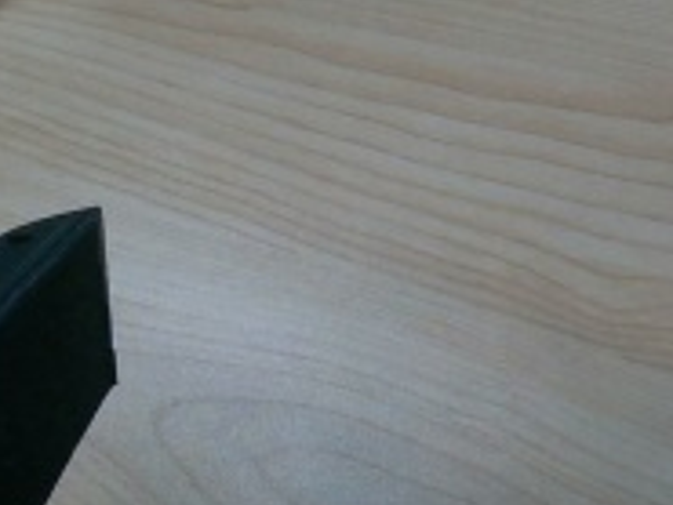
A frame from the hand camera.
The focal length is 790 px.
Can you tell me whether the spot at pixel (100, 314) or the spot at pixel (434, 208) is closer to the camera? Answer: the spot at pixel (100, 314)
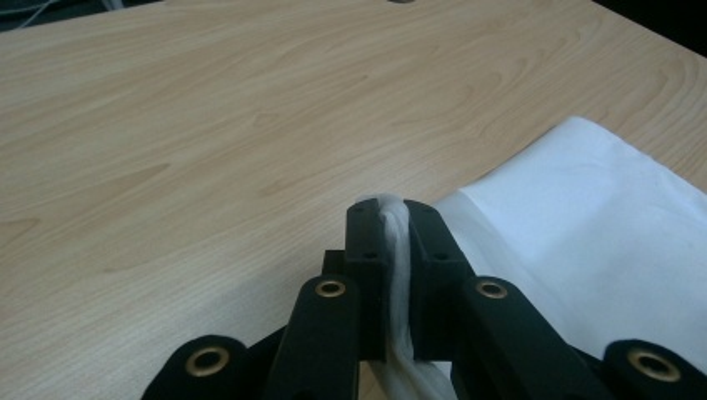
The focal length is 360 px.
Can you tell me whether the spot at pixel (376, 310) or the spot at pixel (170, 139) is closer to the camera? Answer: the spot at pixel (376, 310)
